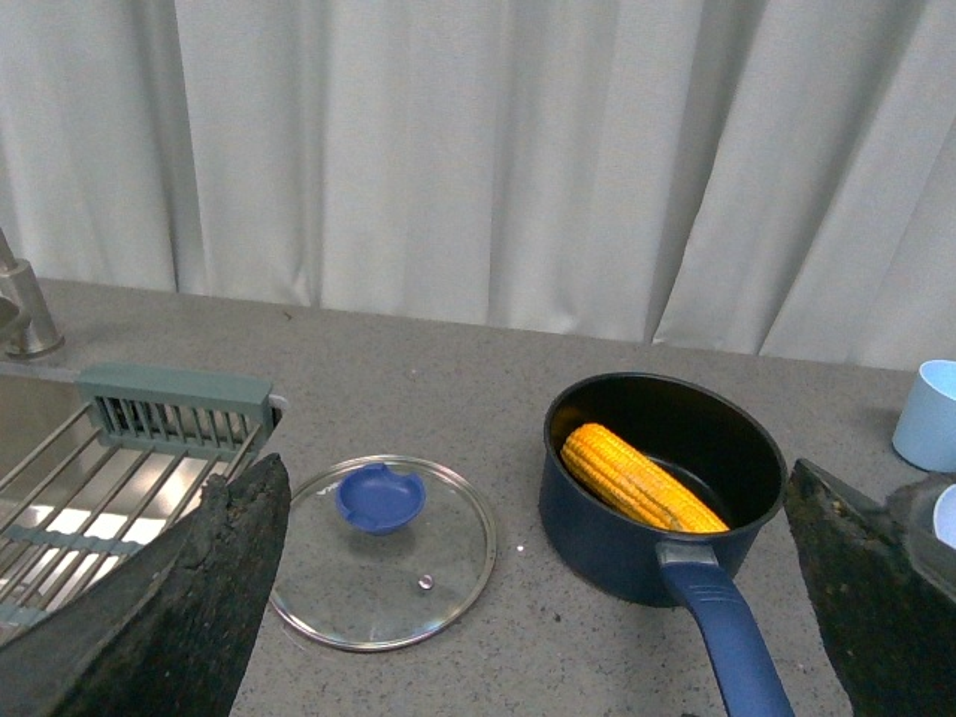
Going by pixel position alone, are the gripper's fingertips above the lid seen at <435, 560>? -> Yep
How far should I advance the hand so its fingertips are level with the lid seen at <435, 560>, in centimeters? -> 22.3 cm
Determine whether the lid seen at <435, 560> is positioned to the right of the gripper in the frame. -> Nope
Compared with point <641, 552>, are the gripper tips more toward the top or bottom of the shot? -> Top
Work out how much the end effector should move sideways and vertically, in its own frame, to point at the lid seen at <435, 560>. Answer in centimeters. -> 4.0 cm to the left, then 26.7 cm down
